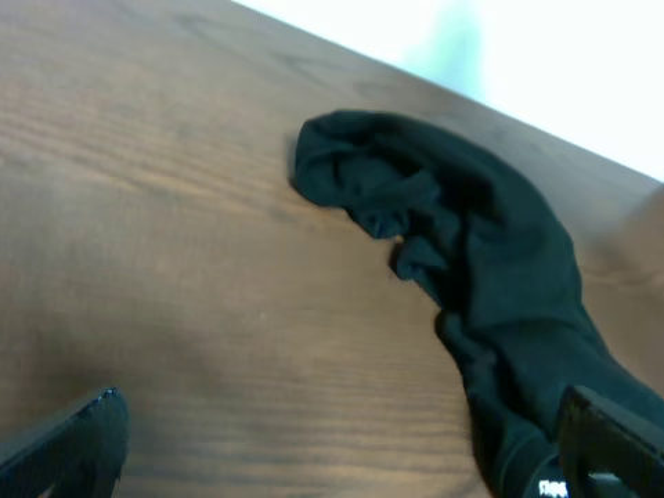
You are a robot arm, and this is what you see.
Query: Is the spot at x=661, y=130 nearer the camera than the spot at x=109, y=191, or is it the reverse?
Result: The spot at x=109, y=191
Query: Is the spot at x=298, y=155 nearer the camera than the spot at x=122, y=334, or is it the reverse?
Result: The spot at x=122, y=334
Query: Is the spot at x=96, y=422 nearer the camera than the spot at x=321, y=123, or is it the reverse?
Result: The spot at x=96, y=422
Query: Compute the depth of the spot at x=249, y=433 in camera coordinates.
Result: 222 millimetres
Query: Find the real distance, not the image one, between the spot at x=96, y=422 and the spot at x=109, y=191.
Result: 223 millimetres
